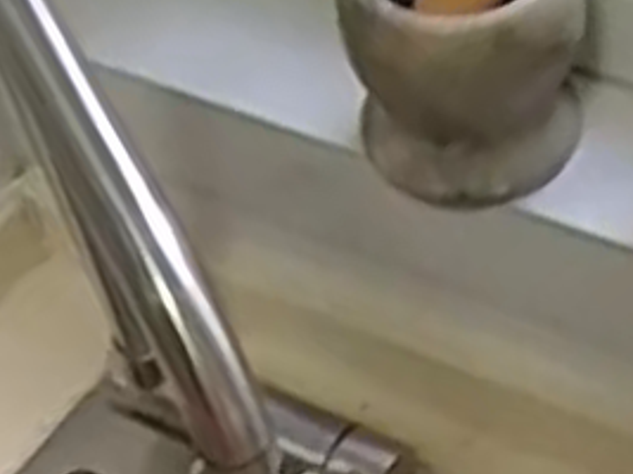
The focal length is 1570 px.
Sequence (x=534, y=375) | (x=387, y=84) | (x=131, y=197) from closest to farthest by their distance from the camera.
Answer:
(x=131, y=197), (x=387, y=84), (x=534, y=375)

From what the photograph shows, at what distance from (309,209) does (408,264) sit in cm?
5.8

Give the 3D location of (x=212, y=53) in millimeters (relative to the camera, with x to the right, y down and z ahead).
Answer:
(-59, -104, 903)

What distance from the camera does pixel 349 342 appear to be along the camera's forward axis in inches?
32.16

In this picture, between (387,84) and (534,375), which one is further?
(534,375)

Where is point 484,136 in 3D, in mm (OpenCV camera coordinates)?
(73, -43, 675)

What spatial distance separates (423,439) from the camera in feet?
2.603

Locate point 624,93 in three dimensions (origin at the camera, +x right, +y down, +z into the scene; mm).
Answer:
(149, -69, 751)

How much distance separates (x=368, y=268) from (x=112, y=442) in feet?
0.511

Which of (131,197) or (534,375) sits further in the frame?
(534,375)

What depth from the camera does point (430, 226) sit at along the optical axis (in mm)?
800

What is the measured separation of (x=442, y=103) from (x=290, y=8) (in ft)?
0.795

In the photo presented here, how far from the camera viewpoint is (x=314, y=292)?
32.07 inches

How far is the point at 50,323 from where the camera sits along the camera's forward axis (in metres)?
0.903

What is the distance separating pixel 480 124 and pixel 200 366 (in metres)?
0.250

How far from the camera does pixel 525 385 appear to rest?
80.2cm

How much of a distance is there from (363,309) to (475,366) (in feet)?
0.212

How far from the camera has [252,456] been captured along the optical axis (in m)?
0.468

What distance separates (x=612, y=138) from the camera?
759 millimetres

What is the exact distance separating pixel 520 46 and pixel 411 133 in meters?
0.070

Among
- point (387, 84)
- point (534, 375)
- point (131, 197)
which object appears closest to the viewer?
point (131, 197)

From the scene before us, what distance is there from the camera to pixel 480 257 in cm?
80.2
